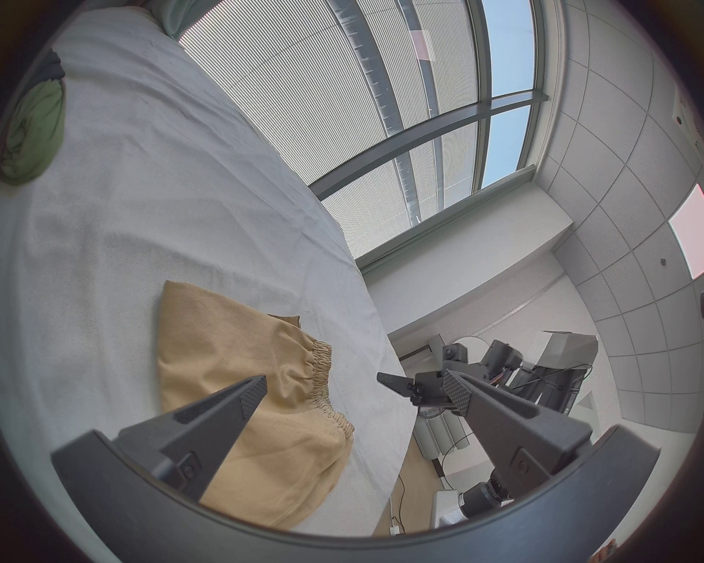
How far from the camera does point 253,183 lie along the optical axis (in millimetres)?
450

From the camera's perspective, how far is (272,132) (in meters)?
0.892

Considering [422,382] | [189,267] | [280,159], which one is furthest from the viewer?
[280,159]

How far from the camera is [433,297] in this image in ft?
6.234

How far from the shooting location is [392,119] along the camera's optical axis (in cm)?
108.1

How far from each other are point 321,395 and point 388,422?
35.9 centimetres

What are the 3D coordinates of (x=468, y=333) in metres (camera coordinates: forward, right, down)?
(2.292, 1.589, 0.700)

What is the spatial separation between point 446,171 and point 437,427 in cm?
276.4

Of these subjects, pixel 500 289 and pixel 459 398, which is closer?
pixel 459 398

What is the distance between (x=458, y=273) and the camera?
186.1 centimetres

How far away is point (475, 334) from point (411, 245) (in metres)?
1.519

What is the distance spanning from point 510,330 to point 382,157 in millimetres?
2653

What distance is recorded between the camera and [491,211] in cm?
185.3

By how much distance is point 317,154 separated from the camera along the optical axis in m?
1.154

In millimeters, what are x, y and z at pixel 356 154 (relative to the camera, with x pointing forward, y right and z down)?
(1263, 33, -960)

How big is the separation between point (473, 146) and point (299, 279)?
2101mm

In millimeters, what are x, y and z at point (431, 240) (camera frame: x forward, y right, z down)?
(2033, 907, -474)

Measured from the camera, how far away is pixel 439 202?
1901 mm

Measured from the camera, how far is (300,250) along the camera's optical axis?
0.533 metres

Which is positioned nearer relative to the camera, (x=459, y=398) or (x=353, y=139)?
(x=459, y=398)

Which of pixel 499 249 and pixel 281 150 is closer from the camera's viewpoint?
pixel 281 150

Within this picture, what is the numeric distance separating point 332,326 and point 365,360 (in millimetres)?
170

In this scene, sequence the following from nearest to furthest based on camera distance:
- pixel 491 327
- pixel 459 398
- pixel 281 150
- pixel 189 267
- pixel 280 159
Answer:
pixel 459 398 → pixel 189 267 → pixel 280 159 → pixel 281 150 → pixel 491 327
